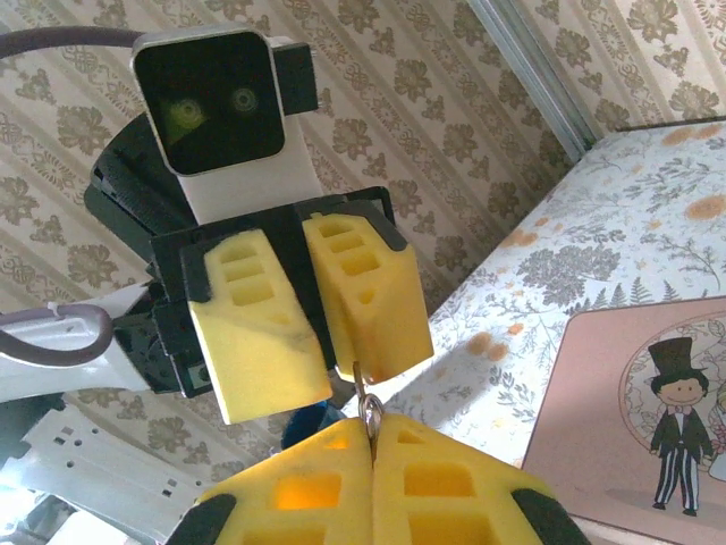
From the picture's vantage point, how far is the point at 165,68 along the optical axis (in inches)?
5.41

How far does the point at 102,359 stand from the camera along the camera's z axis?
27.7cm

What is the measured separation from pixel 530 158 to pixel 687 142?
266 mm

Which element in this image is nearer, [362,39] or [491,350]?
[491,350]

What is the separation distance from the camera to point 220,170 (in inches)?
6.42

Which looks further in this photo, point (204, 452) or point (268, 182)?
point (204, 452)

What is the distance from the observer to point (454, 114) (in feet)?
2.516

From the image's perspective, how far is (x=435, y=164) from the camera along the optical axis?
0.776 m

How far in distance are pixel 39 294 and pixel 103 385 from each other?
474 mm

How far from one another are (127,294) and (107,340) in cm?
5.0

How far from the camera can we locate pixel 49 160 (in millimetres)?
622

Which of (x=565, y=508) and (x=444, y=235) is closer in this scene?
(x=565, y=508)

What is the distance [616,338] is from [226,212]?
1.048 feet

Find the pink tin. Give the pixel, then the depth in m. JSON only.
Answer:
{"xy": [601, 375], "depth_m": 0.336}

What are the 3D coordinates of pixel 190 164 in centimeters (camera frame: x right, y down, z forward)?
(-6.2, -3.8, 15.6)

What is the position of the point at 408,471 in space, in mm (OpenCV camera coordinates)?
(7, 31, 69)

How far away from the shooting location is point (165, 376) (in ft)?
0.894

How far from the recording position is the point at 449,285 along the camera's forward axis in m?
0.830
